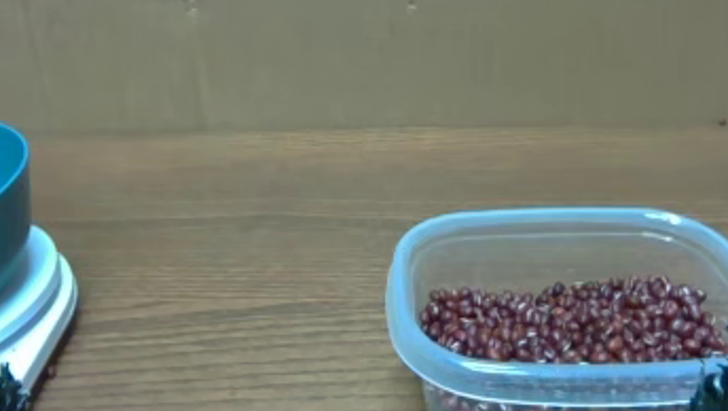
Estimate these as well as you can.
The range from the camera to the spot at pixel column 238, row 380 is 359 millimetres.
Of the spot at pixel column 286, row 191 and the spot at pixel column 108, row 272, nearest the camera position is the spot at pixel column 108, row 272.
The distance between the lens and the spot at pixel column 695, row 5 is 572 millimetres.
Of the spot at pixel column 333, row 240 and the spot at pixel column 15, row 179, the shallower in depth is the spot at pixel column 15, row 179.
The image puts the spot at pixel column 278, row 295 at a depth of 420 millimetres.
